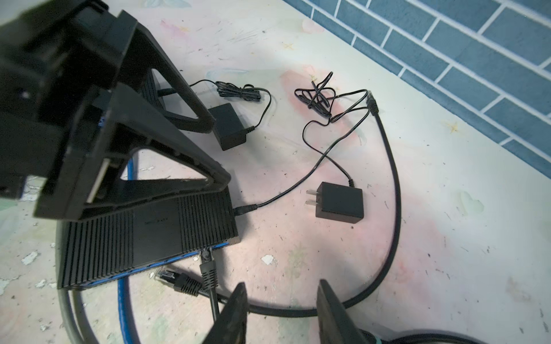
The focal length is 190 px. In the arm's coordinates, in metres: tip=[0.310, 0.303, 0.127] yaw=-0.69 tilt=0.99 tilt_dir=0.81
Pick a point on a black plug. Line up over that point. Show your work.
Black plug: pixel (207, 258)
Where the gripper would land: (266, 294)
Error right in the picture ≈ -0.058 m
Error up in the picture ≈ 0.028 m
Picture right, in the arm's axes = (cos(yaw), sin(yaw)) = (cos(-0.69), sin(-0.69)) = (0.771, -0.637)
Picture up, in the arm's axes = (-sin(yaw), cos(yaw)) = (0.637, 0.771)
Move = error right × picture right + error up × picture up = -0.058 × (0.771, -0.637) + 0.028 × (0.637, 0.771) = (-0.027, 0.059) m
Goal = tip + move = (0.310, 0.303) + (-0.027, 0.059) = (0.283, 0.362) m
Length of the move = √((-0.027)² + 0.059²) = 0.065 m
Lined up to begin with (within 0.02 m)? 0.065 ≥ 0.02, so no
